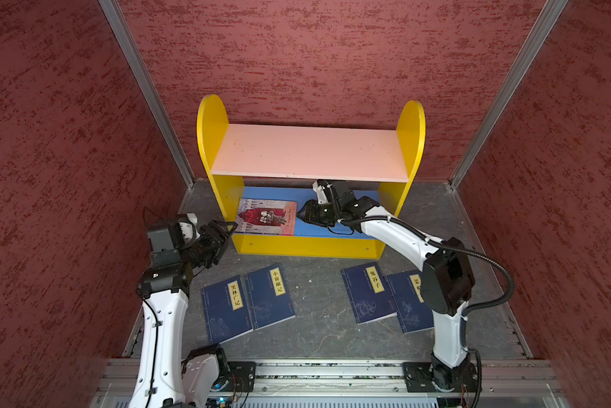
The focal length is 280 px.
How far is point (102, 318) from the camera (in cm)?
74.9
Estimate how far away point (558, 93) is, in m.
0.758
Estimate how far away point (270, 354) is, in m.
0.796
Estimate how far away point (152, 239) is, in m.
0.544
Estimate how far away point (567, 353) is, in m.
0.729
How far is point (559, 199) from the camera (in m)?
0.752
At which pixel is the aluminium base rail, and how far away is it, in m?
(519, 380), 0.769 m
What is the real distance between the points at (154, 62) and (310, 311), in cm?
93.1
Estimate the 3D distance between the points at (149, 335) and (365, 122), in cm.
91.0
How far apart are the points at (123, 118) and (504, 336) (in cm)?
131.9
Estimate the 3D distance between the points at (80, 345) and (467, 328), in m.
1.060
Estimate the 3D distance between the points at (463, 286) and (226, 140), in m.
0.669
